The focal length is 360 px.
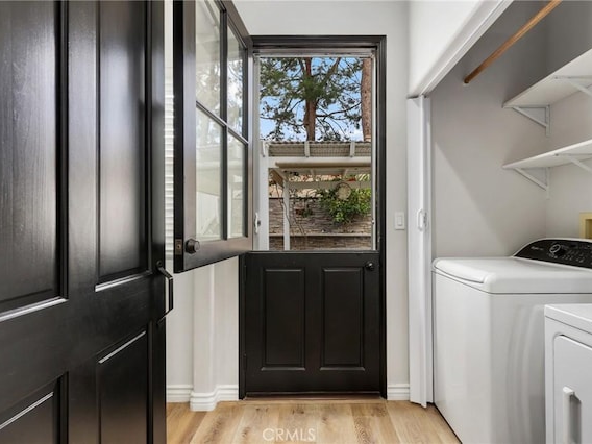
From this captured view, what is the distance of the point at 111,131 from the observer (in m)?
1.02

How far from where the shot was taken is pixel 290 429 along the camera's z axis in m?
2.03

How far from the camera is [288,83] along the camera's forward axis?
8.25 ft

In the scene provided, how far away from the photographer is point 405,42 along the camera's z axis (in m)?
2.38

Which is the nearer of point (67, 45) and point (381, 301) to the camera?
point (67, 45)

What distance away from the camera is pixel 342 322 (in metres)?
2.41

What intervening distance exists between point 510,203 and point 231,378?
2.14 meters

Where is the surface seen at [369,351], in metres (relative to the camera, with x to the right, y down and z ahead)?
(0.48, 0.85, 2.40)

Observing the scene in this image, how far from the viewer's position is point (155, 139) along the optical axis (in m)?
1.24

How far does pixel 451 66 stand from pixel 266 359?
203 centimetres

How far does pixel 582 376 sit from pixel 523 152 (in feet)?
5.43

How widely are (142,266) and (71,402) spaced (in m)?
0.44

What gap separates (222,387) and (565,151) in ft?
7.73

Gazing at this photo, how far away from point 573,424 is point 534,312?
54 cm

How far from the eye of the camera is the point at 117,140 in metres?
1.05

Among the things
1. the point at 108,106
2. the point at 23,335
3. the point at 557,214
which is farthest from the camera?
the point at 557,214

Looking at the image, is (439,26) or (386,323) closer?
(439,26)

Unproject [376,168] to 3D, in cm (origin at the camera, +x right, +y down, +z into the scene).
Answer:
(54, -36, 244)

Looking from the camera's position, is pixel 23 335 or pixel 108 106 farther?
pixel 108 106

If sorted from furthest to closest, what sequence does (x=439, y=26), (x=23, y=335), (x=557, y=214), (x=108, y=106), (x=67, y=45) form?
(x=557, y=214) > (x=439, y=26) > (x=108, y=106) > (x=67, y=45) > (x=23, y=335)

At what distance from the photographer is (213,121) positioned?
5.38 ft

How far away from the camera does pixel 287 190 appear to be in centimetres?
260

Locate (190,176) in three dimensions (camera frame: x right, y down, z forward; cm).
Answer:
(-39, -17, 135)
